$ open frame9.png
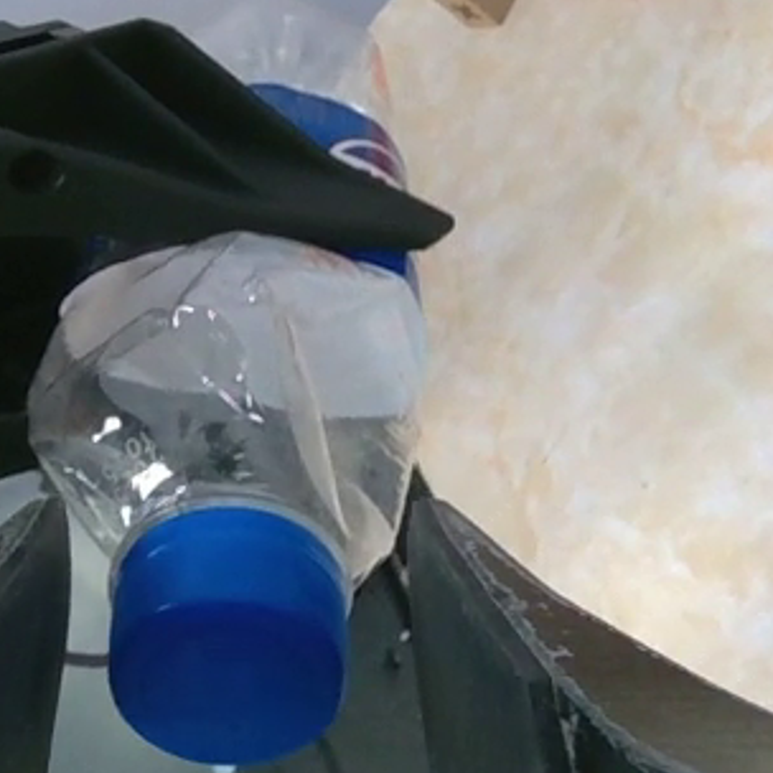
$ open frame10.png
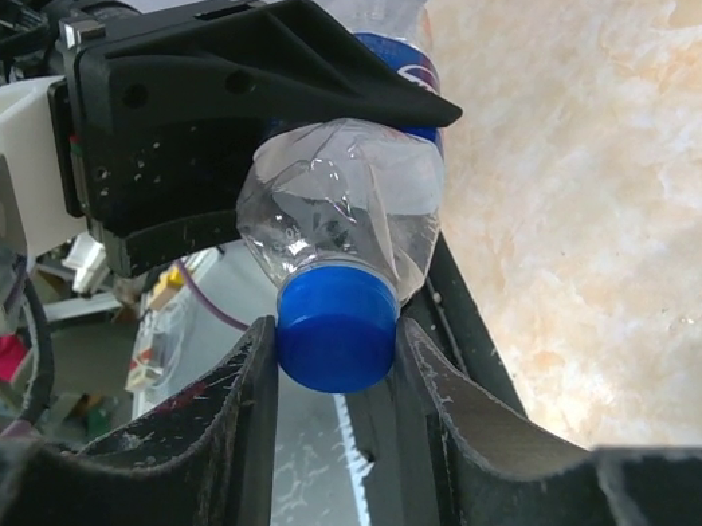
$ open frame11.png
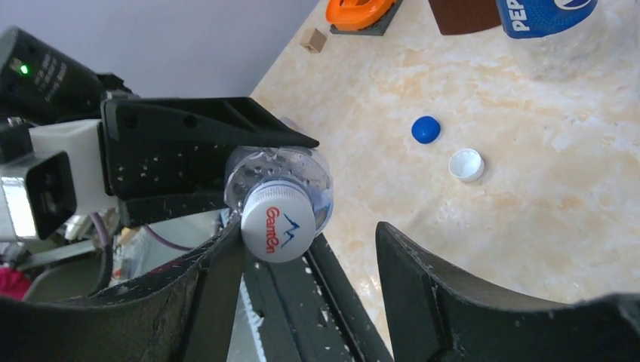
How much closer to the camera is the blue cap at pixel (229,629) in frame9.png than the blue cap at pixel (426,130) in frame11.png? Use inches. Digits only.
9.1
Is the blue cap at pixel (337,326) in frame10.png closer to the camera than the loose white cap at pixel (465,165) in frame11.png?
yes
